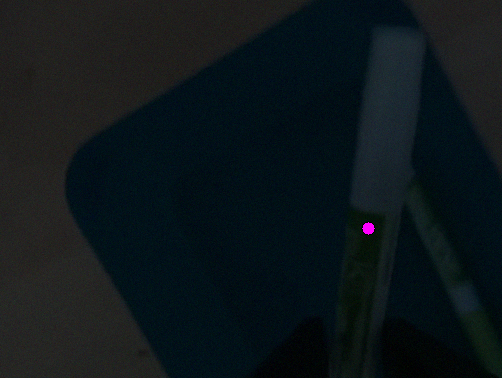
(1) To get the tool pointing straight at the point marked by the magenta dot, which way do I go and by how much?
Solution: 0.003 metres to the right and 0.025 metres up in the tool frame.
